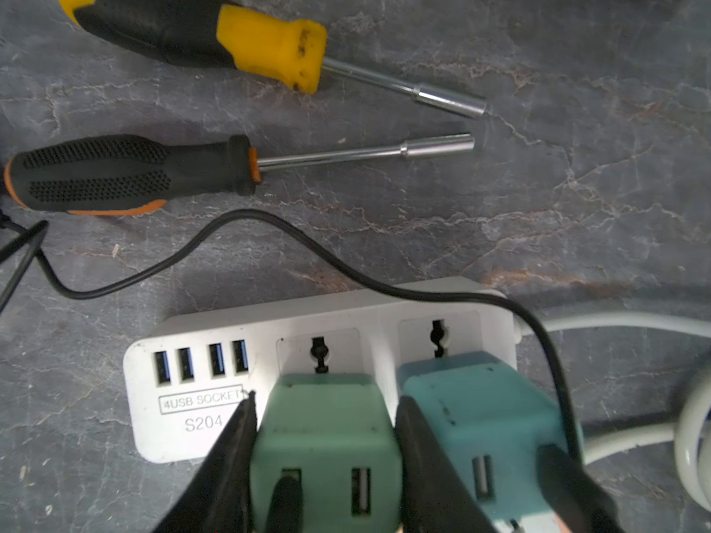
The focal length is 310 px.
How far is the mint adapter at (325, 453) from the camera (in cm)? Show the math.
Real size ≈ 3.8 cm
Opposite edges: (252, 453), (400, 453)
Size in pixels = 400 - 252 = 148 px
Distance from the camera = focal length · real size / size in pixels = 310 · 3.8 / 148 = 8.0 cm
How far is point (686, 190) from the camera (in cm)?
15.8
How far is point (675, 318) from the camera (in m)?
0.159
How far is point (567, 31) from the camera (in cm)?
15.2
